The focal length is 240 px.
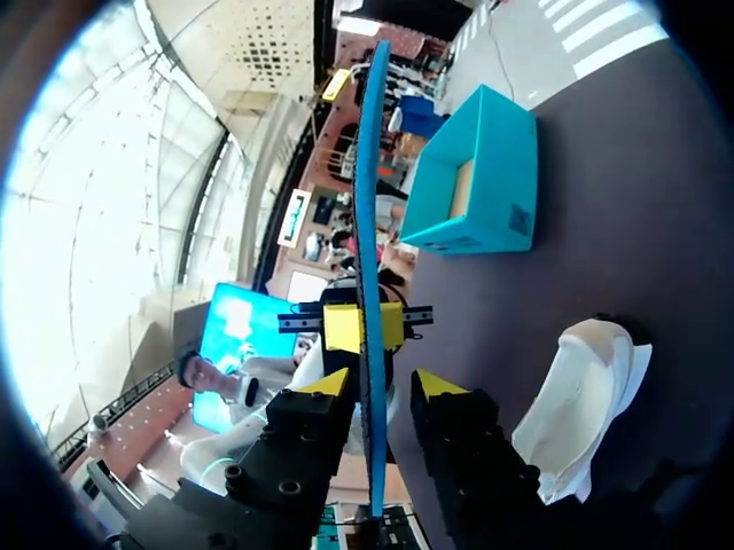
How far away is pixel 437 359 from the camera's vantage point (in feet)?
1.886

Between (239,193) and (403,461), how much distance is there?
21.772ft

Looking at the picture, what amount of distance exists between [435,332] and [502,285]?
26.7cm

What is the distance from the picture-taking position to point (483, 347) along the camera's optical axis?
416 millimetres

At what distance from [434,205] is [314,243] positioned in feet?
20.510

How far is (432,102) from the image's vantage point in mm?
2762

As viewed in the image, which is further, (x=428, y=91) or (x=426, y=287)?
(x=428, y=91)

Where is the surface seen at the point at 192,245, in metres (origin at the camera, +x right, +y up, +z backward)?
(-4.677, 0.890, -4.515)

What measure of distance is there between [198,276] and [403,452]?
6.487m

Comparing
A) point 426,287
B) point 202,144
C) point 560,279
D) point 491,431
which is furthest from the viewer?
point 202,144

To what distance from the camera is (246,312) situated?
1.376m

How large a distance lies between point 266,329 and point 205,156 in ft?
18.153

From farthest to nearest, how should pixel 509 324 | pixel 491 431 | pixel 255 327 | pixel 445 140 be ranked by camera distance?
pixel 255 327 > pixel 445 140 > pixel 509 324 > pixel 491 431

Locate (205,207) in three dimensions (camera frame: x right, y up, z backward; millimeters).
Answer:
(-4383, 1835, -4596)

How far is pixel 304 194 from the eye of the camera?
6398mm

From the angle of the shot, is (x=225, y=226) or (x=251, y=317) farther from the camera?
(x=225, y=226)

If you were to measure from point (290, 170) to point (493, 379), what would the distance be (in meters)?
7.490

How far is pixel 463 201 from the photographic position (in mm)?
614

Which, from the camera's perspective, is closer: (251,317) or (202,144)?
(251,317)

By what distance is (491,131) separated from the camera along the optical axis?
12.35 inches

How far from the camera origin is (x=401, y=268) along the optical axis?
208.5cm

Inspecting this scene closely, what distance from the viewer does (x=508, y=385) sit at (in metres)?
0.321

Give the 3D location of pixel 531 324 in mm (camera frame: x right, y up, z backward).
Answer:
(226, -65, -314)
